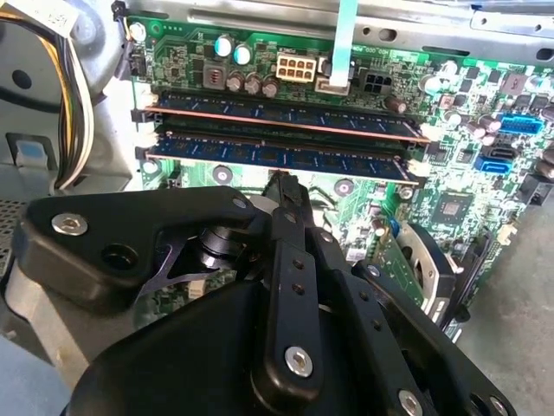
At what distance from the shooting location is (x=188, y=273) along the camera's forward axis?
0.100 m

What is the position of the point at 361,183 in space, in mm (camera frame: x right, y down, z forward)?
(52, -15, 211)

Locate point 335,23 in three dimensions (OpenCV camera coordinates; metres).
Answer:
(0.030, -0.094, 0.174)

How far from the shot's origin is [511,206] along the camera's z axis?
0.216 metres

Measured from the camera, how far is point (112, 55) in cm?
18.3

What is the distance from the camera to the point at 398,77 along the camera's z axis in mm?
177

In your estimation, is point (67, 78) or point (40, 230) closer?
point (40, 230)

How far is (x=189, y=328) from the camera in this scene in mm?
67

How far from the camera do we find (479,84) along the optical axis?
0.588 feet

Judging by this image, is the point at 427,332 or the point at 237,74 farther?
the point at 237,74

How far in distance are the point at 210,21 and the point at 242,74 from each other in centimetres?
3.2

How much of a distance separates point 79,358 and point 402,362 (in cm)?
6.4

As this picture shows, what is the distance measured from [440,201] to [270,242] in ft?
0.509

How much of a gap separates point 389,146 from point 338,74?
56mm

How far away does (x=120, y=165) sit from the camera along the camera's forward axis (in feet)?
0.708

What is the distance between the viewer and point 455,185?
0.211 meters

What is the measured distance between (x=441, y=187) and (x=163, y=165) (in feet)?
0.560

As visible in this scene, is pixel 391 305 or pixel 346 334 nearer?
pixel 346 334

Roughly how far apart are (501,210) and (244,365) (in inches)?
8.59

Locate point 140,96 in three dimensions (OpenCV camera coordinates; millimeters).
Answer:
(-71, -58, 178)

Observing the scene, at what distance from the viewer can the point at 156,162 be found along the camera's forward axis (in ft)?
0.671

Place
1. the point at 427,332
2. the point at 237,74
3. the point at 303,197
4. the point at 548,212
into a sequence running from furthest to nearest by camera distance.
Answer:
the point at 548,212, the point at 237,74, the point at 303,197, the point at 427,332

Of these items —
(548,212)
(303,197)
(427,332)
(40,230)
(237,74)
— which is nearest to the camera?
(40,230)
